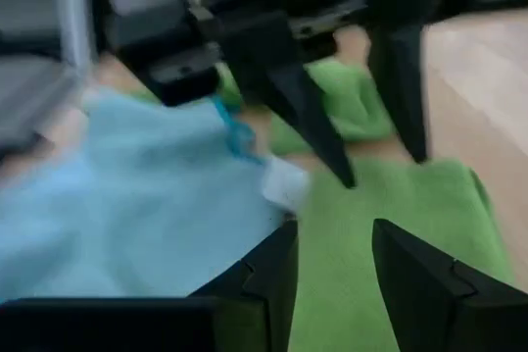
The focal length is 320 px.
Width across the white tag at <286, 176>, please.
30 millimetres
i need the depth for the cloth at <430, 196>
195 millimetres
